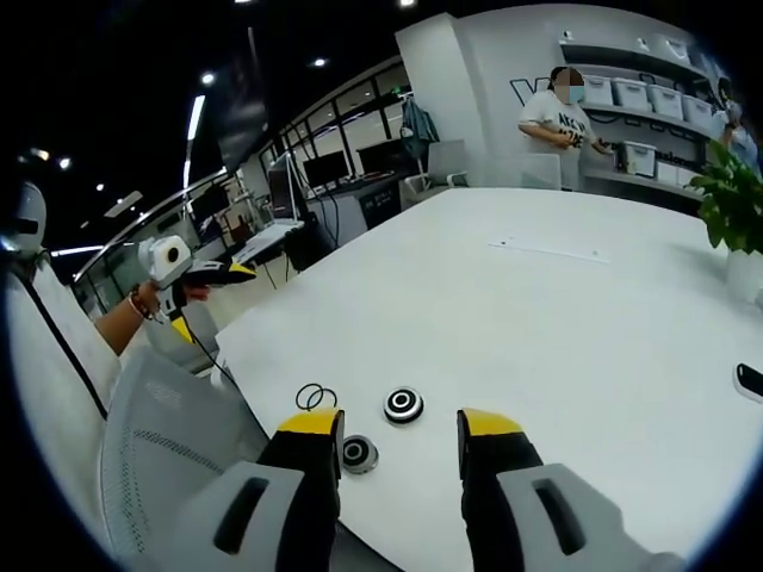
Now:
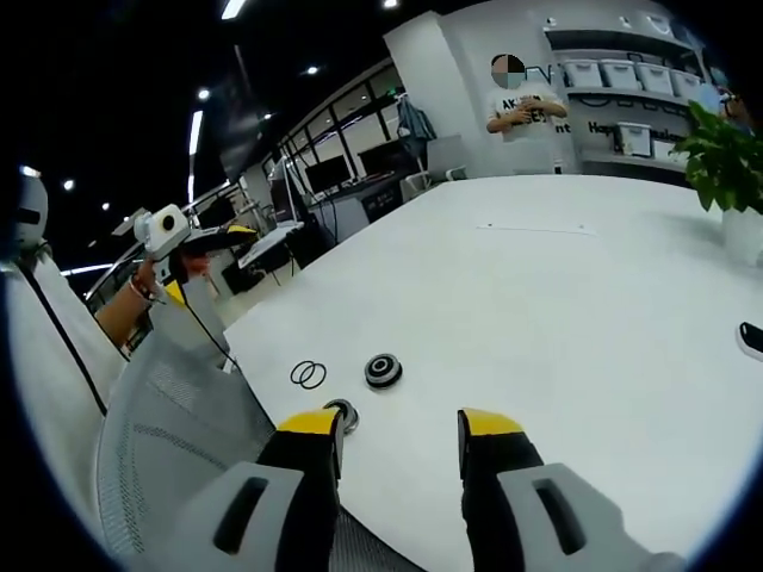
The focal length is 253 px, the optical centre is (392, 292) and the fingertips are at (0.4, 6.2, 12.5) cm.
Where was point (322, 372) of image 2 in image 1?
[332, 398]
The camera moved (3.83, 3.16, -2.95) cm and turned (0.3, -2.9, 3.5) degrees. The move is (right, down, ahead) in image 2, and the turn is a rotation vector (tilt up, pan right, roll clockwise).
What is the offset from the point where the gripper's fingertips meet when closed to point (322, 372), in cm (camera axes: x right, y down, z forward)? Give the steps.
In image 1: (332, 398)
Lens distortion: too large to triangulate
Estimated depth ≈ 33.3 cm
Right of the camera ≈ -9.8 cm
Down from the camera ≈ 11.2 cm
Offset = (right, down, depth) - fingertips = (-9.8, 11.2, 33.3) - (0.4, 6.2, 12.5) = (-10.2, 5.0, 20.8) cm
If I closed now, would that point be between the fingertips? no
